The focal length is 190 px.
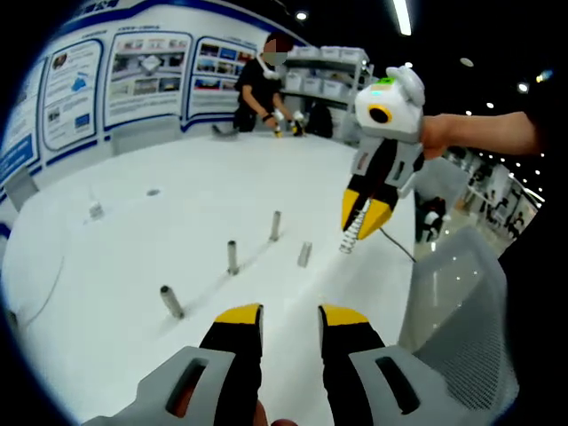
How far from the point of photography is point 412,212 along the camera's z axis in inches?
22.73

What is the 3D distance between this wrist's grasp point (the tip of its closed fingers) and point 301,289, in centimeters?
15.0

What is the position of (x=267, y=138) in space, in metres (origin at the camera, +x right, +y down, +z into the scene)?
(-0.130, -0.532, 1.187)

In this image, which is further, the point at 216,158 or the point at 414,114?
the point at 216,158

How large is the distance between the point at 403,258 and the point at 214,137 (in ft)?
3.71

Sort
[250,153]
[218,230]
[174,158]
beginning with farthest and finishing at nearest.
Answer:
[250,153] → [174,158] → [218,230]

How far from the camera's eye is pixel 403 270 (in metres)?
0.32

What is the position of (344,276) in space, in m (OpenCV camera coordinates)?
(0.096, 0.098, 0.292)

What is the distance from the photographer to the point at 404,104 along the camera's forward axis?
0.13 meters

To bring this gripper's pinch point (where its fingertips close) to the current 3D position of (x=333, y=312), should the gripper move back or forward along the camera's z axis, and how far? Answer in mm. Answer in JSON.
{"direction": "back", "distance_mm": 24}

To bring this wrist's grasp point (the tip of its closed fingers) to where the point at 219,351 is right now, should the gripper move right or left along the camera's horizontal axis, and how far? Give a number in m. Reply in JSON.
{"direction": "left", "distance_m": 0.031}

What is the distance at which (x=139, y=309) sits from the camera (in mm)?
168

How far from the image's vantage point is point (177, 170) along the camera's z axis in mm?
532

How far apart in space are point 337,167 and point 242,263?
2.356ft

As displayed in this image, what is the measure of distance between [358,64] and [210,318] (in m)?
2.51

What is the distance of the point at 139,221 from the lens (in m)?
0.30

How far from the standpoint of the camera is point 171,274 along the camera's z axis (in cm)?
23.0

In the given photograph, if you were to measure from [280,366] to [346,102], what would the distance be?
2.39m

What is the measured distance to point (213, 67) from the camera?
5.348 feet

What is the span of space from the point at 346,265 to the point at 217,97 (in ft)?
8.27

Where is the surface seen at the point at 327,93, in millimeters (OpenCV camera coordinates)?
(548, -1656, 2096)

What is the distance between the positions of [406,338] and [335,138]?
2436mm

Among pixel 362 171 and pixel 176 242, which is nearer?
pixel 362 171

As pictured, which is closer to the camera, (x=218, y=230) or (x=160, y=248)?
(x=160, y=248)

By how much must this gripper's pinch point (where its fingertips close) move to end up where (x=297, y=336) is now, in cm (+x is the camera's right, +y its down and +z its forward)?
(0.9, 8.6, 7.9)

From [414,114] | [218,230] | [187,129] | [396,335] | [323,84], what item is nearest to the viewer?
[414,114]

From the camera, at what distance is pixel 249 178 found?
0.56 meters
